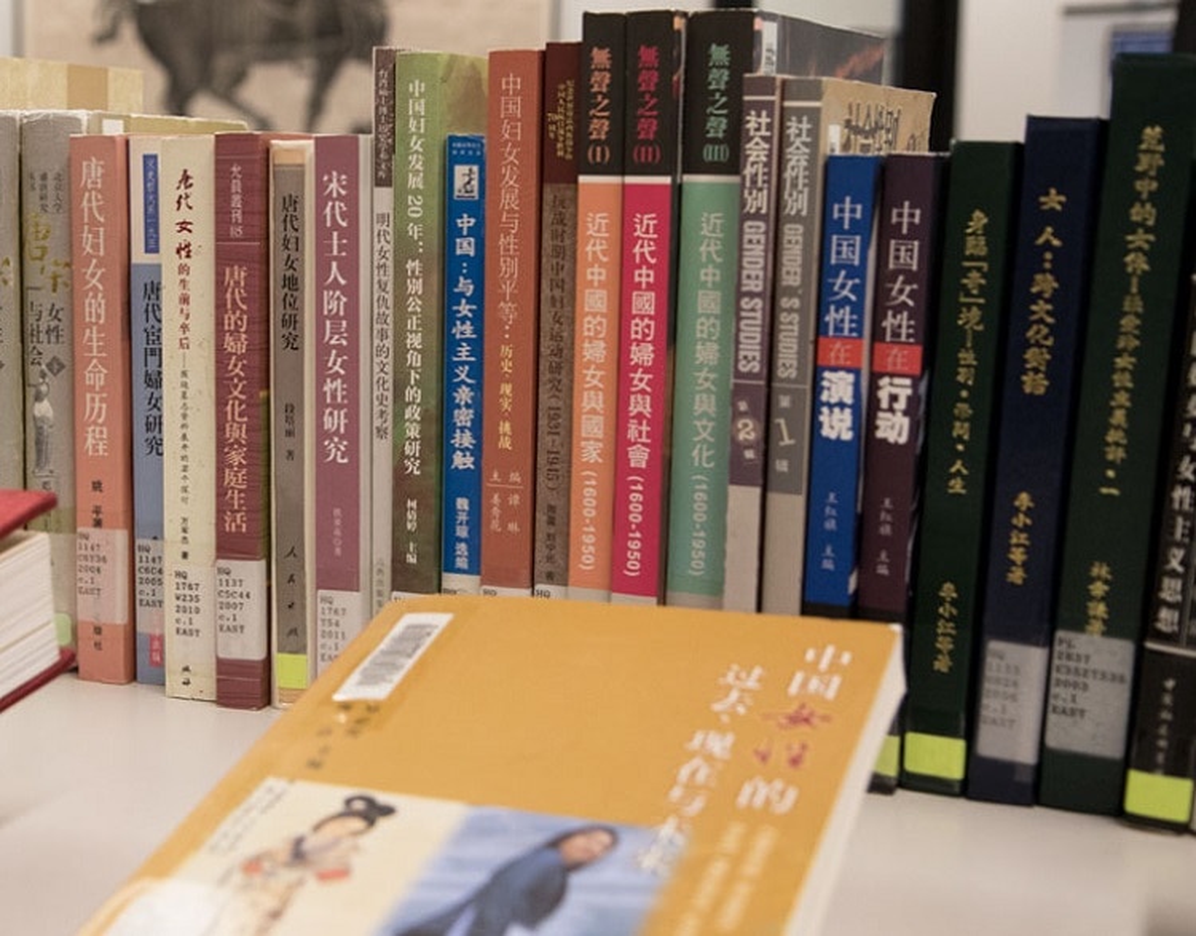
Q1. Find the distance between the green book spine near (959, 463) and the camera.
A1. 27.8 in

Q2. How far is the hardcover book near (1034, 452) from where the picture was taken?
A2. 27.4 in

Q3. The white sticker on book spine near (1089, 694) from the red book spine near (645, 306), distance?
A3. 7.7 in

